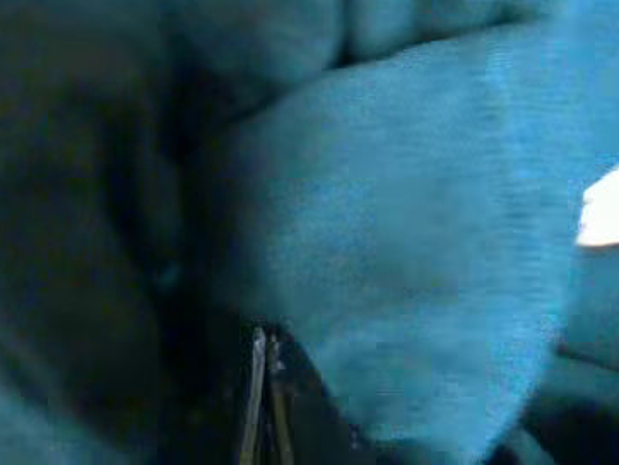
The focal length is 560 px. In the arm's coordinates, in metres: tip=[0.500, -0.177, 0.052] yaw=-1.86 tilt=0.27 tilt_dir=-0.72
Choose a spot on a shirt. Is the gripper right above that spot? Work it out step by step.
Shirt: at (438, 194)
Where the gripper would land: (253, 304)
Offset right in the image ~ 0.036 m
Offset up in the image ~ 0.024 m
Image right, in the arm's axes = (cos(yaw), sin(yaw)) = (cos(-1.86), sin(-1.86)) = (-0.285, -0.958)
Image up, in the arm's axes = (-sin(yaw), cos(yaw)) = (0.958, -0.285)
Move = offset right * image right + offset up * image up = 0.036 * (-0.285, -0.958) + 0.024 * (0.958, -0.285) = (0.013, -0.041) m
Target = tip + move = (0.500, -0.177) + (0.013, -0.041) = (0.513, -0.218) m
Length of the move = sqrt(0.013**2 + (-0.041)**2) = 0.043 m
Lined up (within 0.02 m)? 0.043 >= 0.02, so no
